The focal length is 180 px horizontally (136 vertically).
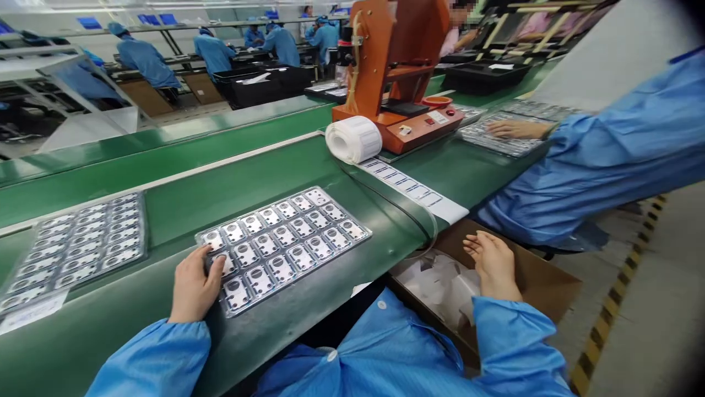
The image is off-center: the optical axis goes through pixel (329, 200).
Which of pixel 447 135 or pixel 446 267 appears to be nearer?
pixel 447 135

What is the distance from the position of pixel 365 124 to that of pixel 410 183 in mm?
252

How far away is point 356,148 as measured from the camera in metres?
0.51

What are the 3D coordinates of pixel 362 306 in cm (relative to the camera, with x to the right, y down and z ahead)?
(7.0, 29.9, 37.2)

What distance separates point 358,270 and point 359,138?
1.400 ft

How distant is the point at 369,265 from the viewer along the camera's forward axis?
350 mm

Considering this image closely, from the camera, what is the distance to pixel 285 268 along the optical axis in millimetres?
341

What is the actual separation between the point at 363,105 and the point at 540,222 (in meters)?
0.81

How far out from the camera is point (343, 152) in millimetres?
551

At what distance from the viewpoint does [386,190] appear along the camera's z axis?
19.41 inches

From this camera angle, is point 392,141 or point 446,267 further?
point 446,267

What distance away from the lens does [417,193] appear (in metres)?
0.48

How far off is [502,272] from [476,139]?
22.96 inches

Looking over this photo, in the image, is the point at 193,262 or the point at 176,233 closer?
the point at 193,262

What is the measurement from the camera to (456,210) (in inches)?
17.30

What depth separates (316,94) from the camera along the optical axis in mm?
1145

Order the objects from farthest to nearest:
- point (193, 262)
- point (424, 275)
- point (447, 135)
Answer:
point (424, 275) → point (447, 135) → point (193, 262)

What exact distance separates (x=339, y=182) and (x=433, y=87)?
1328 mm

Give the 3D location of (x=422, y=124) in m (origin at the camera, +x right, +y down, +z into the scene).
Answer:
(0.293, -0.319, 0.558)

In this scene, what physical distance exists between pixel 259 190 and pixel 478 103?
158.6 centimetres

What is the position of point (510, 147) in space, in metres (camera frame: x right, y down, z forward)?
(0.587, -0.225, 0.571)

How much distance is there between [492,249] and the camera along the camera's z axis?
0.35 metres

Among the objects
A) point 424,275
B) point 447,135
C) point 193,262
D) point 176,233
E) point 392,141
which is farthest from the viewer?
point 424,275
